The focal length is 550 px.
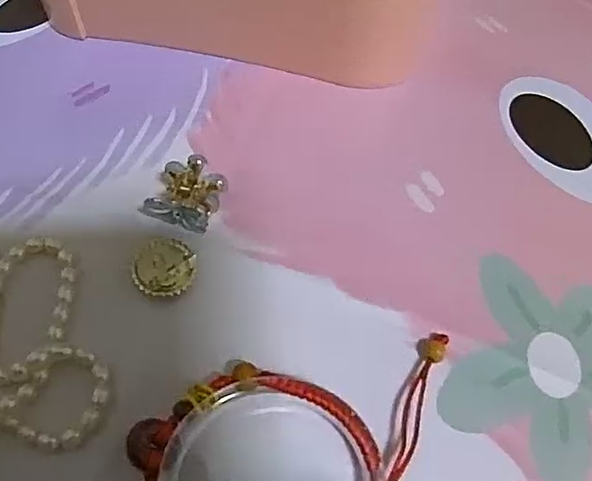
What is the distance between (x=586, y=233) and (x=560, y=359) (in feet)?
0.178

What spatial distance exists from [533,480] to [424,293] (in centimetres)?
6.4

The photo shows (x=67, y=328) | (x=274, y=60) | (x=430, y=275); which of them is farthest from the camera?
(x=274, y=60)

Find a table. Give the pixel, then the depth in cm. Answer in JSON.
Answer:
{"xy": [464, 369], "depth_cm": 15.3}

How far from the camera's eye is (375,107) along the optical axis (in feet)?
0.675

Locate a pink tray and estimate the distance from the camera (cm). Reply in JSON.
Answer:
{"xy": [239, 10], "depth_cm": 19.3}

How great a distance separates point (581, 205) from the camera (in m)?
0.193

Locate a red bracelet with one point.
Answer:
(275, 450)

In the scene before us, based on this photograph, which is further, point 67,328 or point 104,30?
point 104,30

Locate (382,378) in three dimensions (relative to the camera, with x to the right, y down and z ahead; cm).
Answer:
(2.5, 3.7, 14.9)

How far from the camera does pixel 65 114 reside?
0.639 feet

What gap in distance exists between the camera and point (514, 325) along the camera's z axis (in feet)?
0.534

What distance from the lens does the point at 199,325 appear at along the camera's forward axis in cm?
15.3

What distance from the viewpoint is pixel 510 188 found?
0.192 m

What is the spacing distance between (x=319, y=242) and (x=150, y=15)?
11.6 cm

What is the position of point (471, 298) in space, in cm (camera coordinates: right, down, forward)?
(5.5, 1.6, 16.6)

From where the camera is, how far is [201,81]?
0.679ft

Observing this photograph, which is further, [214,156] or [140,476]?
[214,156]

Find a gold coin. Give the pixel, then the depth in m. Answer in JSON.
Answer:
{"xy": [163, 270], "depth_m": 0.157}

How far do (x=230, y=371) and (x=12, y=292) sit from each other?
7.3 centimetres

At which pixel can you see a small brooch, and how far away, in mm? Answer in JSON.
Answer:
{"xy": [186, 194], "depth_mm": 164}

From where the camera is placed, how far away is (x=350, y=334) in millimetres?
155

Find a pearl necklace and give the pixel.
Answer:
[24, 378]
